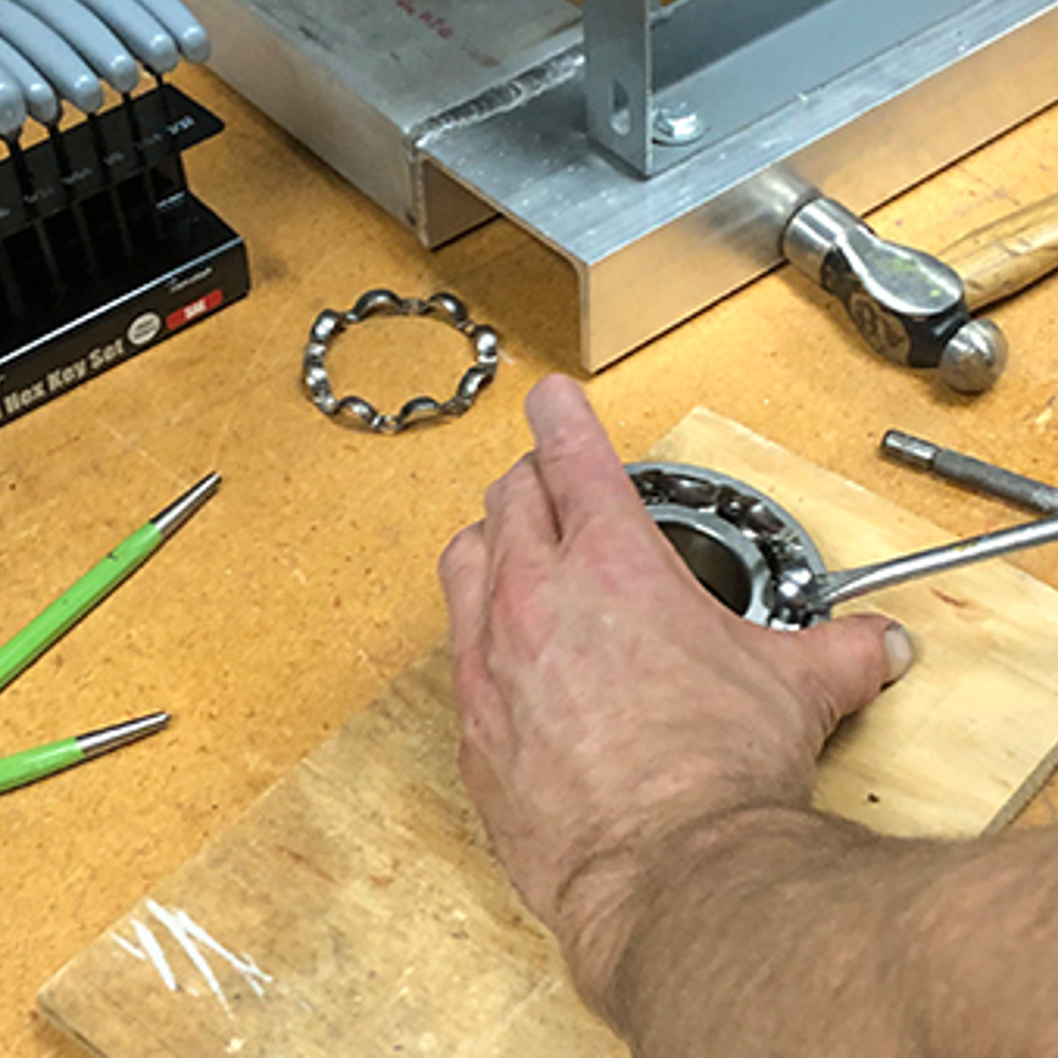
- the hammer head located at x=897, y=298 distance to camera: 989 mm
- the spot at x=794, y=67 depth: 1067 mm
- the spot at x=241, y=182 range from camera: 1113 mm
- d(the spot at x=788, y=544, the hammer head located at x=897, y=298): 149 mm
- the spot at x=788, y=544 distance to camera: 888 mm
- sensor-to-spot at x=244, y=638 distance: 923 mm
